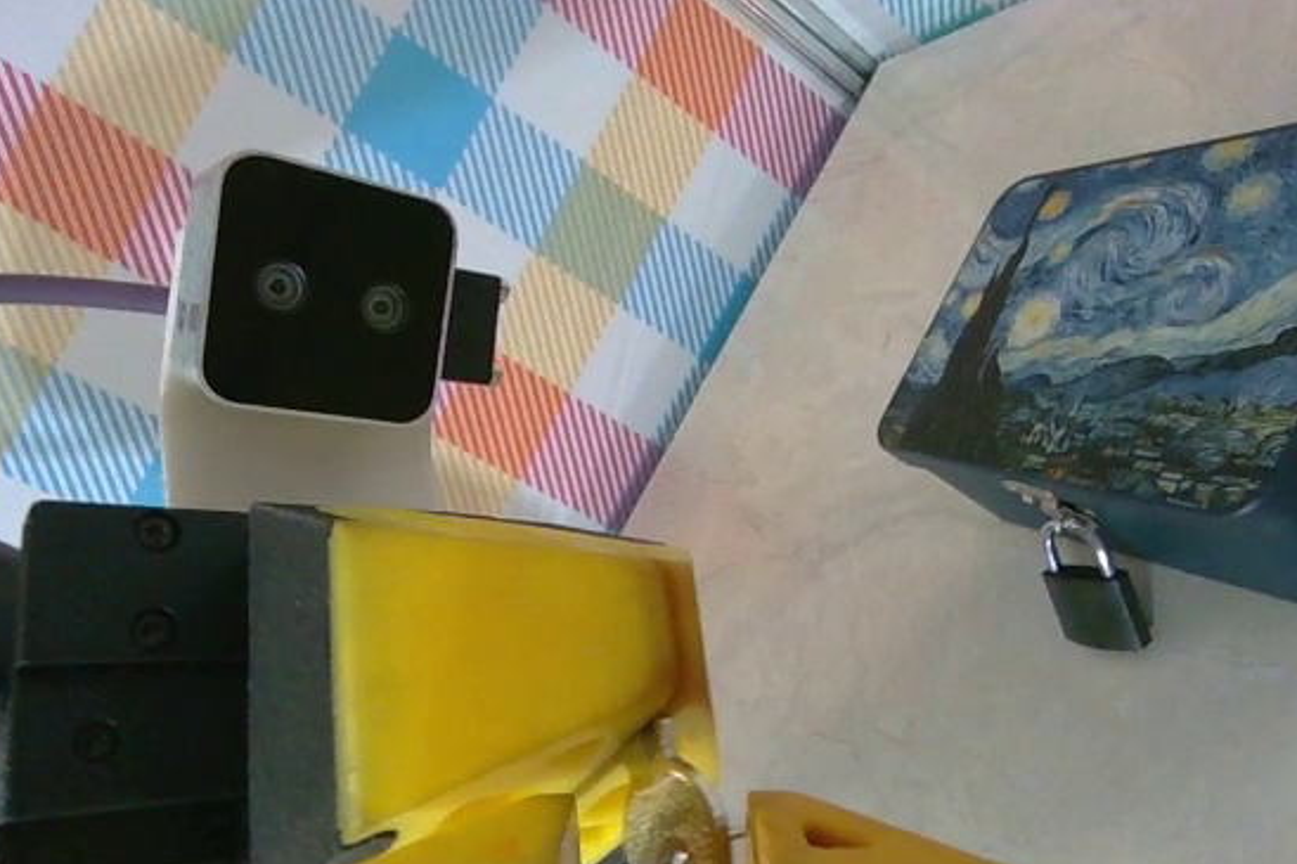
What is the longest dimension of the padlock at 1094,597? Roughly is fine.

0.05 m

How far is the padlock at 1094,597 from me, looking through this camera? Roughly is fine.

0.32 m

